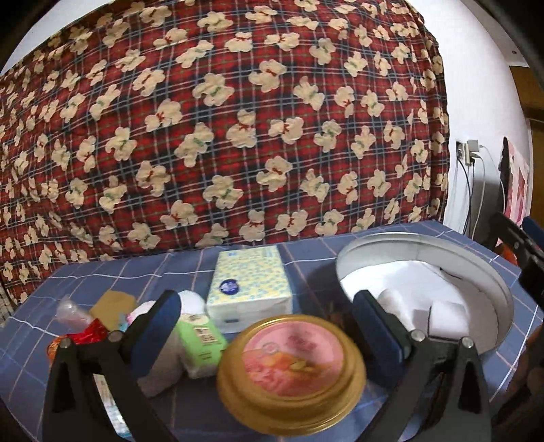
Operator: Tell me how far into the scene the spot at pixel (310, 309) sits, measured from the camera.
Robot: about 25.8 centimetres
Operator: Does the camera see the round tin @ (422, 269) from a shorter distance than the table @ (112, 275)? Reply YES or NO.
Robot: YES
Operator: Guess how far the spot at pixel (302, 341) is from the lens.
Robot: about 15.0 centimetres
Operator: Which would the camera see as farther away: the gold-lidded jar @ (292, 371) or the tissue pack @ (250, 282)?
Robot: the tissue pack
